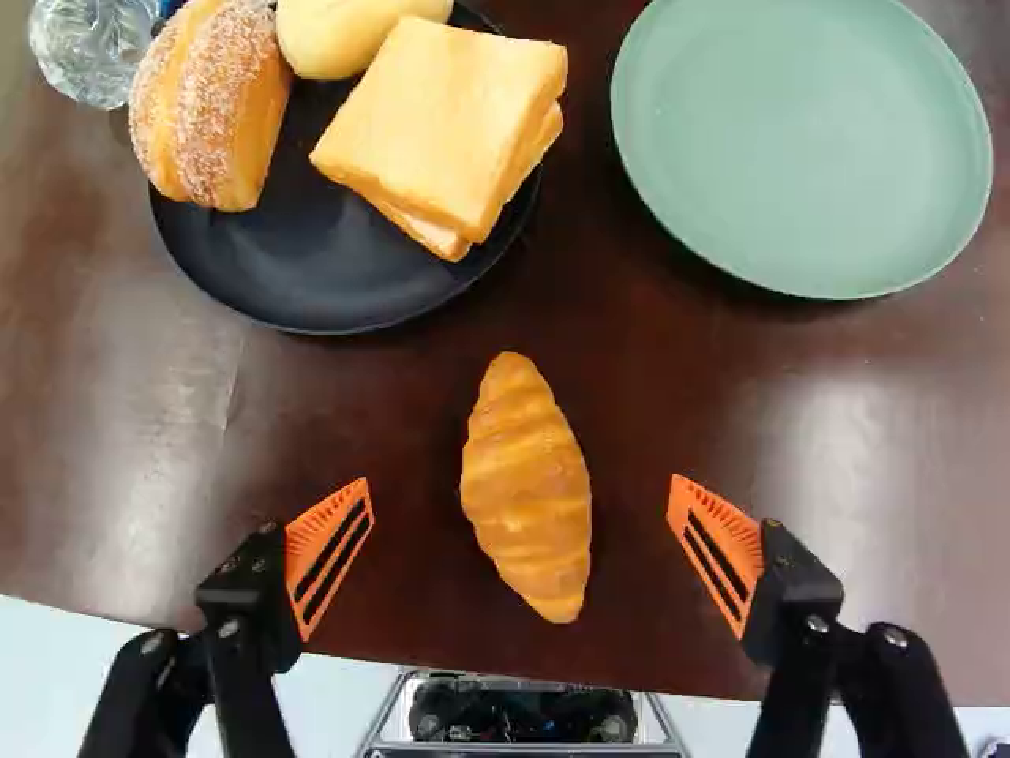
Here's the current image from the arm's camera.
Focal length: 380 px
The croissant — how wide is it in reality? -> 6.4 centimeters
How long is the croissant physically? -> 12.7 centimeters
